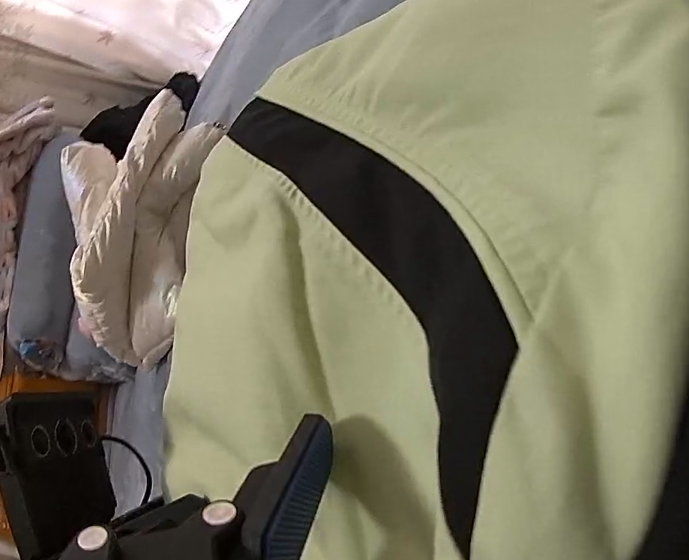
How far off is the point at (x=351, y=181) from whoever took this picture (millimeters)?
It's about 135 mm away.

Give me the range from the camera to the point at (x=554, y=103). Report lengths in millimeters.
It's about 85 mm away.

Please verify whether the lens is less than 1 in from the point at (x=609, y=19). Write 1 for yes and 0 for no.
0

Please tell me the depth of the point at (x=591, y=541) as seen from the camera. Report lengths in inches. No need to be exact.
About 2 in.

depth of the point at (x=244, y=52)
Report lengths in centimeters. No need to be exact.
It's 64 cm away.

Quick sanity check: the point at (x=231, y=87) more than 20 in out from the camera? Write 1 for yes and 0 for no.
1

